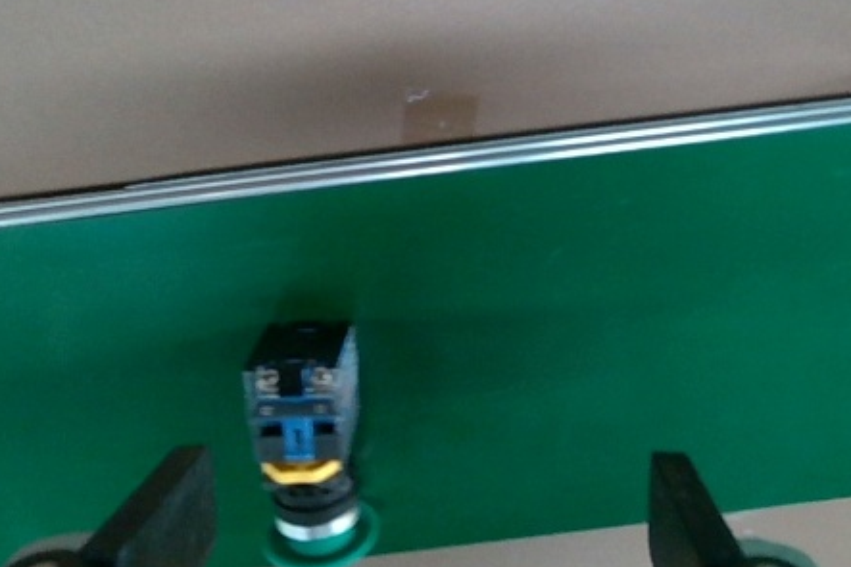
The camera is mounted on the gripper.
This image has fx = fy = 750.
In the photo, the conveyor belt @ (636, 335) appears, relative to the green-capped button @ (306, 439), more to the right.
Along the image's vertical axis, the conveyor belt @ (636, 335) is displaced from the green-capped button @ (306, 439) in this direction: up.
